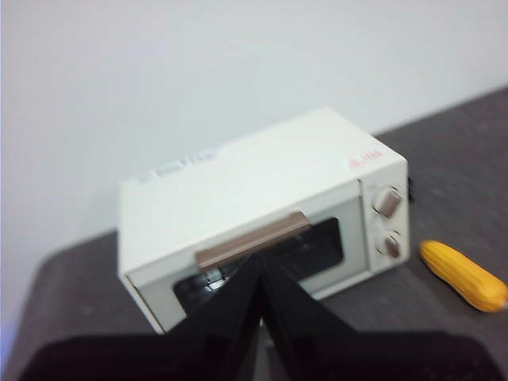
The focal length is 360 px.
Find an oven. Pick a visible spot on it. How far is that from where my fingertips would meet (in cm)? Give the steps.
Where the fingertips would meet: at (262, 277), depth ≈ 12.3 cm
Oven: at (238, 182), depth ≈ 47.7 cm
Ahead = object depth - fingertip depth = 47.7 - 12.3 = 35.4 cm
Right of the fingertips ≈ -2.9 cm
Down from the fingertips ≈ -4.0 cm
Total distance = √(ahead² + right² + down²) = √(35.4² + (-2.9)² + (-4.0)²) = 35.7 cm
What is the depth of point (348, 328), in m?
0.082
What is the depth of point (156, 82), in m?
0.696
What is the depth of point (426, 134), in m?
0.833
